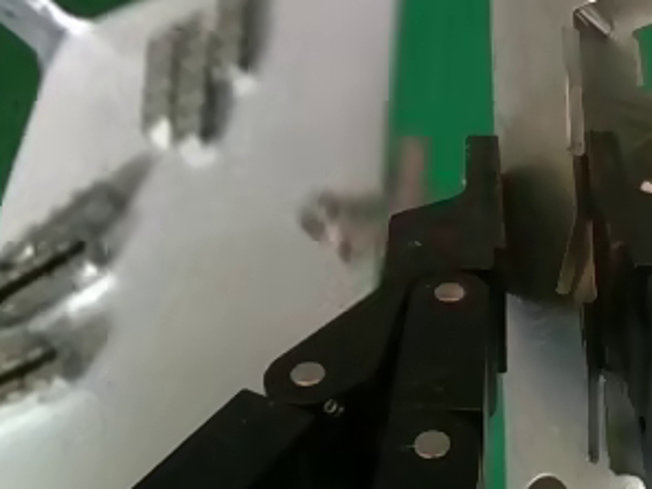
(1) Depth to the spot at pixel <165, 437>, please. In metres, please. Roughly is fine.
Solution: 0.68
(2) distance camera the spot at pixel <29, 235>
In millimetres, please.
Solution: 855
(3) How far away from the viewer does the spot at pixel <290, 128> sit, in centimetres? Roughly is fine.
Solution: 75
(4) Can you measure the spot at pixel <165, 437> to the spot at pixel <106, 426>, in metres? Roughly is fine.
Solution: 0.06
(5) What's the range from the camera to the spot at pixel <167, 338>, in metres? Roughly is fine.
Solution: 0.72
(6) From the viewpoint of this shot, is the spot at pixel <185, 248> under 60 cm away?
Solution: no
